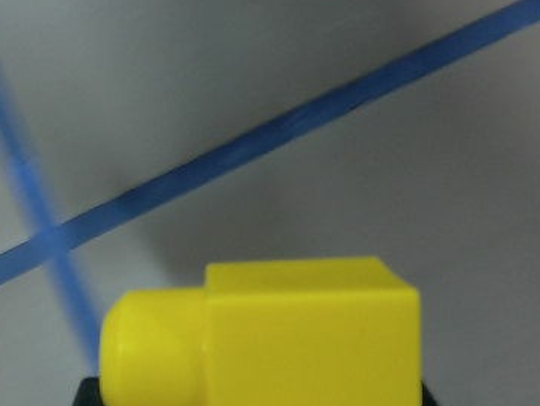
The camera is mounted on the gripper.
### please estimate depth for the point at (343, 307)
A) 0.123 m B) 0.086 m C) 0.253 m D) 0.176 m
A) 0.123 m

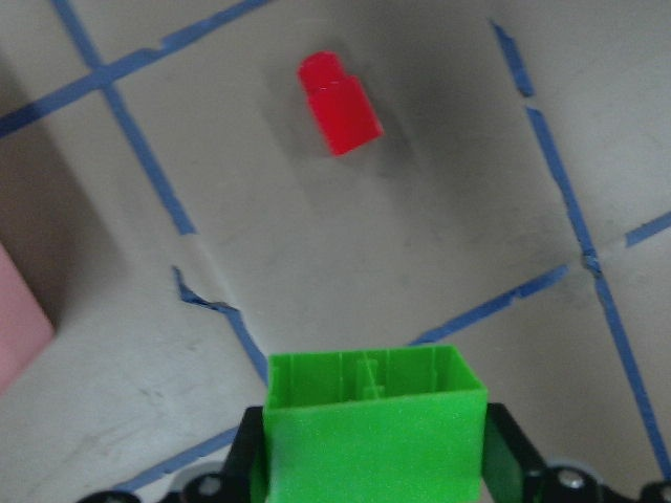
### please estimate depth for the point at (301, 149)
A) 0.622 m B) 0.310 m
B) 0.310 m

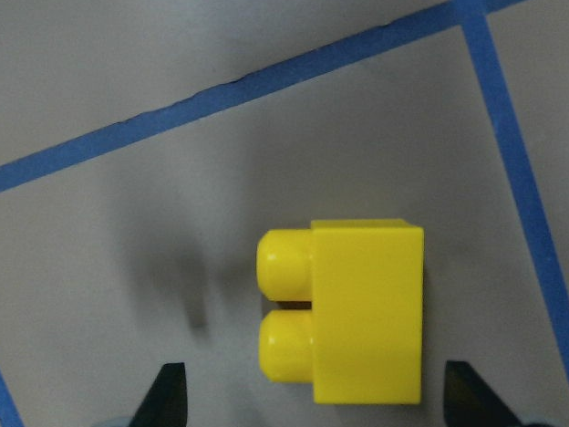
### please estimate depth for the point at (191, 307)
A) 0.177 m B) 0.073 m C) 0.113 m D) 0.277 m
A) 0.177 m

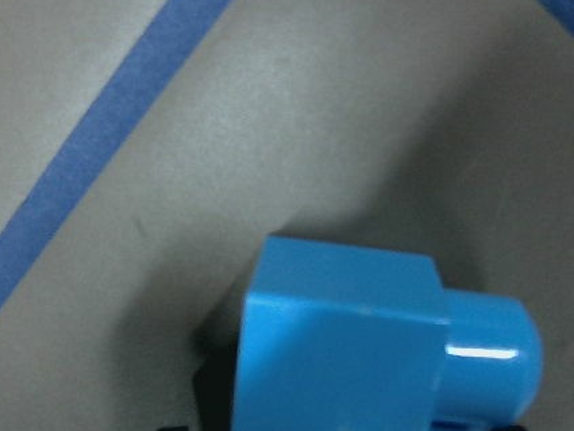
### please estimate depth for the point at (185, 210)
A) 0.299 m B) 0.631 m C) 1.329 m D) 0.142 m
D) 0.142 m

